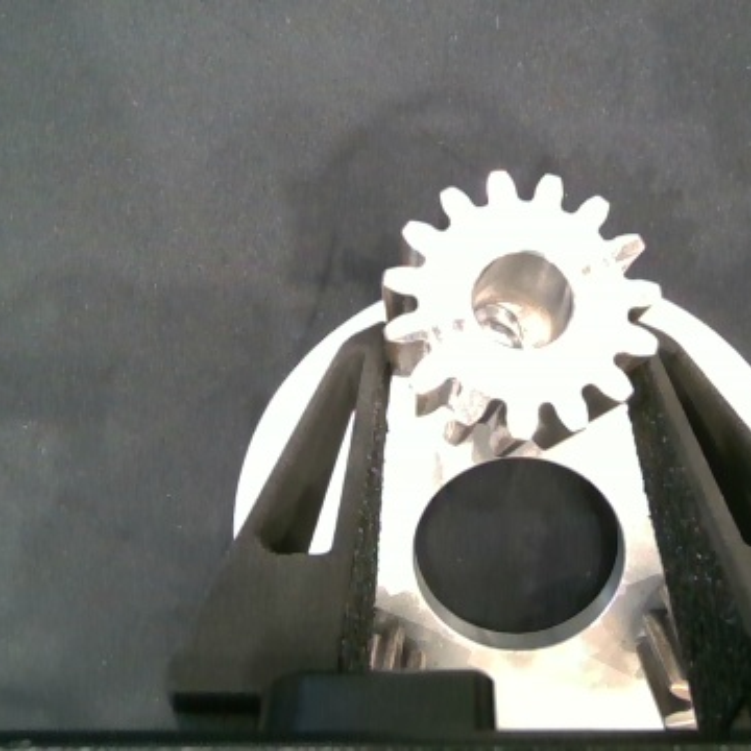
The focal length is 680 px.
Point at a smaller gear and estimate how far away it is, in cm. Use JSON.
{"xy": [512, 299], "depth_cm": 11.2}
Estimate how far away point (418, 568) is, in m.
0.168
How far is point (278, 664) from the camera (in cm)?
6.7
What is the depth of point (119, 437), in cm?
16.7
